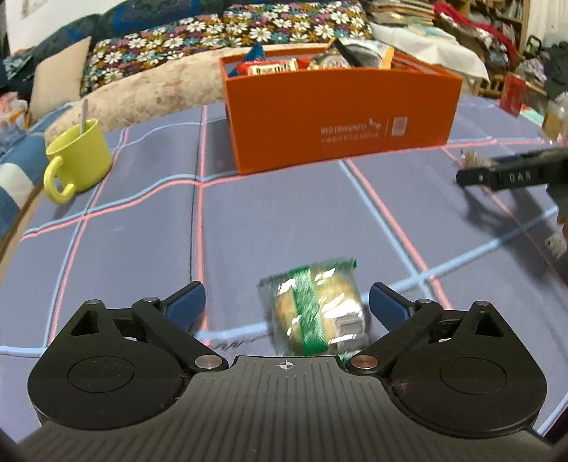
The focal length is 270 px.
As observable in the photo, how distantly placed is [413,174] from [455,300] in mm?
152

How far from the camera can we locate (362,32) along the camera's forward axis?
1.078 metres

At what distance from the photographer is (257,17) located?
1.013m

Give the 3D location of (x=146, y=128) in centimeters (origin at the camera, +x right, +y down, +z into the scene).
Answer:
(-24.7, -16.3, 39.0)

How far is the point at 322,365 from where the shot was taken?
0.202 feet

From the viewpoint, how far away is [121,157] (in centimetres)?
32.9

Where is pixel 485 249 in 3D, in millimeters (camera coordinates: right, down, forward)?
(173, 24, 187)

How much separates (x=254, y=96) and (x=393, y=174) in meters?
0.161

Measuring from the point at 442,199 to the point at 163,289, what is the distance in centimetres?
26.4

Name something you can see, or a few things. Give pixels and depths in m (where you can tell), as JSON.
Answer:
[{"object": "bench", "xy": [141, 227], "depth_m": 0.222}, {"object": "green band", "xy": [312, 309]}, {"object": "orange box", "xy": [340, 117], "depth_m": 0.250}, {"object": "yellow-green mug", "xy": [80, 156], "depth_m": 0.251}]

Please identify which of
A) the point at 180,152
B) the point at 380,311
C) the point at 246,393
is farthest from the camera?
the point at 180,152

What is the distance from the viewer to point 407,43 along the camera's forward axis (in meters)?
0.920

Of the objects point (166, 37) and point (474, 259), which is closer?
point (474, 259)

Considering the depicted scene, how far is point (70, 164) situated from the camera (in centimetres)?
24.3

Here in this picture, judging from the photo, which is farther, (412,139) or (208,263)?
(412,139)

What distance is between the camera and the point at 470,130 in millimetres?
361

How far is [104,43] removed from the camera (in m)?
0.860

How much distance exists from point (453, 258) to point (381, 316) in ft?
0.354
